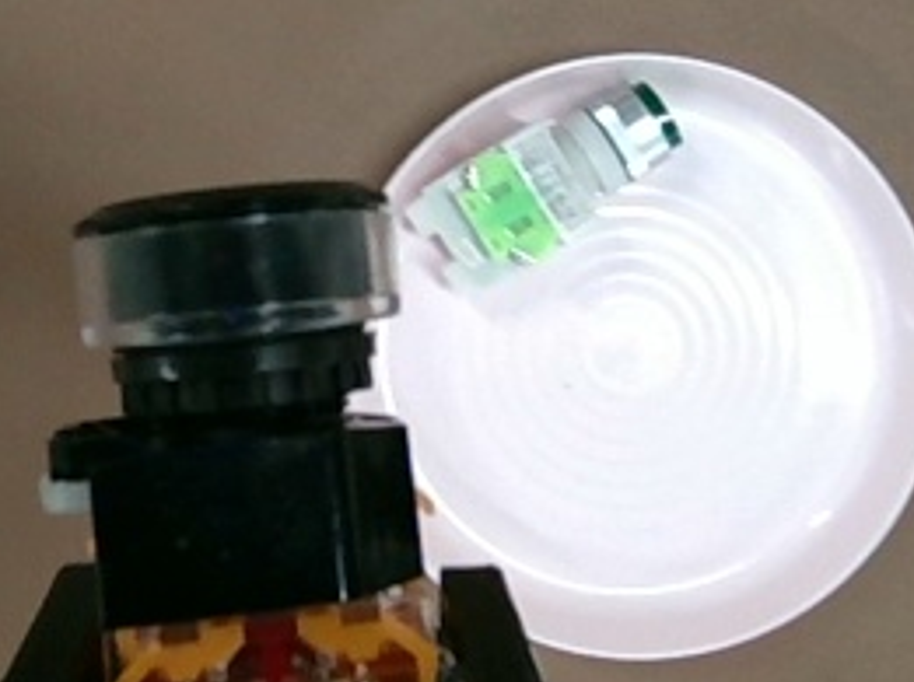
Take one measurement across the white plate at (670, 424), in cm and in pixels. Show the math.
True size ≈ 18.4 cm
Opposite edges: (660, 57), (660, 655)
Size in pixels = 655 - 57 = 598 px
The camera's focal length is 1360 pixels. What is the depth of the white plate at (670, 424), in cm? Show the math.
Depth = focal length · true size / size in pixels = 1360 · 18.4 / 598 = 41.8 cm
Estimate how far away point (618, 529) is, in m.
0.423
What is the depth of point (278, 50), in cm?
43.1
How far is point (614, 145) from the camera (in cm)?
40.3
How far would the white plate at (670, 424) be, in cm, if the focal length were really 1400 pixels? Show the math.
Depth = focal length · true size / size in pixels = 1400 · 18.4 / 598 = 43.1 cm
